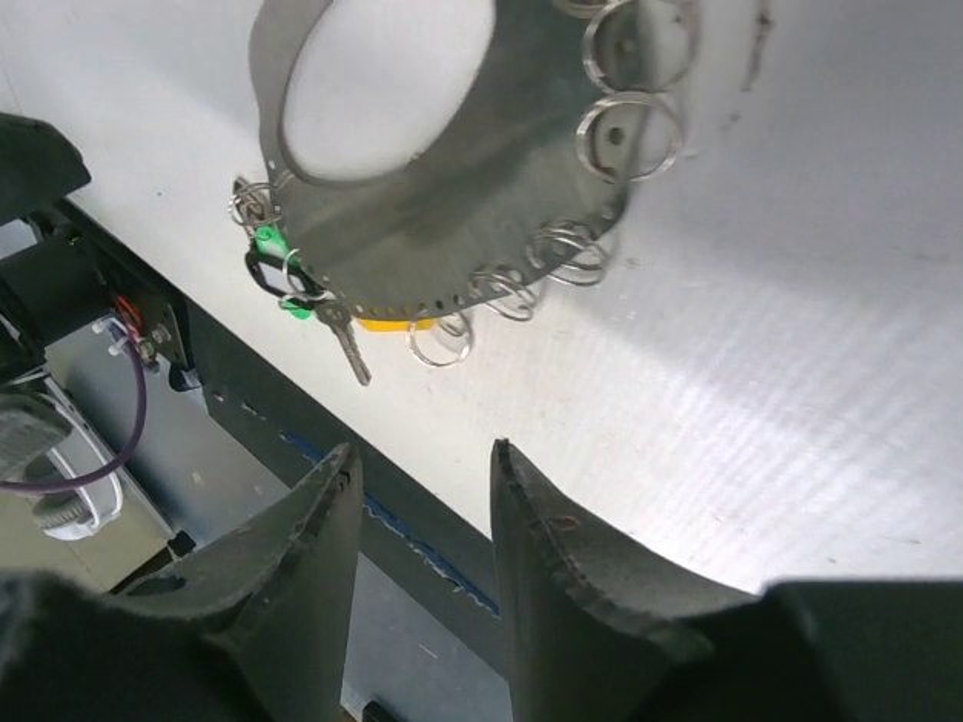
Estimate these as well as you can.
**Question:** What about the silver key at pixel (332, 314), within 0.4 metres of the jaw tips? Yes or no?
**Answer:** Yes.

